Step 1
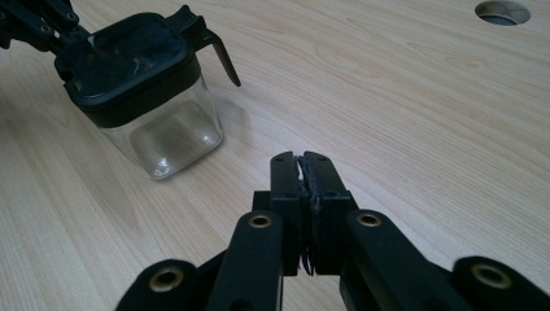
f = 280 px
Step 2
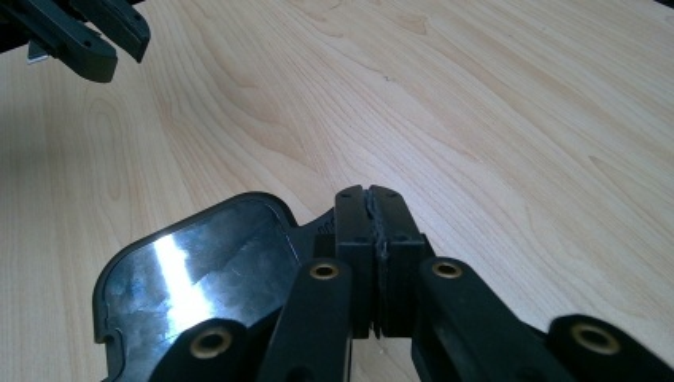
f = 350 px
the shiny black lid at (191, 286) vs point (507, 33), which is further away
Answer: Point (507, 33)
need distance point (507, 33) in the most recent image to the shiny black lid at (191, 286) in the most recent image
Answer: 32.6cm
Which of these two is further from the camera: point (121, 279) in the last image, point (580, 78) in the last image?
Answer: Point (580, 78) in the last image
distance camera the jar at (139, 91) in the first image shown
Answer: 15.0cm
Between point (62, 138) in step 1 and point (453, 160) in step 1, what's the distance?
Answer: 33.2cm
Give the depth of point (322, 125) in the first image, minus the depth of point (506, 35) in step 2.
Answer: -6.9cm
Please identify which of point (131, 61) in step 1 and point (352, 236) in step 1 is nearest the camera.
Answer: Point (352, 236) in step 1
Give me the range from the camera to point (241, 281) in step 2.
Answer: 10.1cm
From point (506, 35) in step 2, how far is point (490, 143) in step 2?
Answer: 12.8cm
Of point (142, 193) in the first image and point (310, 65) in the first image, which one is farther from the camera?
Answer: Point (310, 65) in the first image
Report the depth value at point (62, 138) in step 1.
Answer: 26.0cm
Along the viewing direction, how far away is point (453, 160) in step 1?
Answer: 20.4cm
